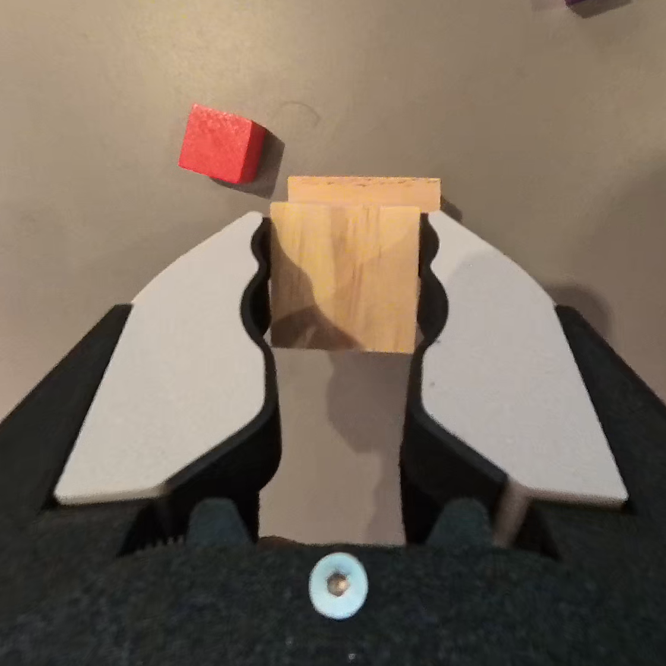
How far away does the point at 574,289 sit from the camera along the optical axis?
20.8 cm

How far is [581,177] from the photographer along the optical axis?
0.631 feet

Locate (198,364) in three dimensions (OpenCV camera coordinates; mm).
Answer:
(-22, 4, 82)

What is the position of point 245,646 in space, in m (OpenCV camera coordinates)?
(-0.008, 0.028, 0.051)

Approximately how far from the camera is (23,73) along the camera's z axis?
19.4 centimetres

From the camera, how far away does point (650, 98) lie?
0.180 meters

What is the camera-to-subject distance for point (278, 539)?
0.257 m

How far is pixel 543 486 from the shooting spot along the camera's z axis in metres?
0.065

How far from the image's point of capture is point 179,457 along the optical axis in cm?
7.0

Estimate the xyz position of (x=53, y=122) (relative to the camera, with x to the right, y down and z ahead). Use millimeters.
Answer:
(-122, -94, 200)

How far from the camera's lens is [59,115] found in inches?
7.83

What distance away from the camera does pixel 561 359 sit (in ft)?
0.267
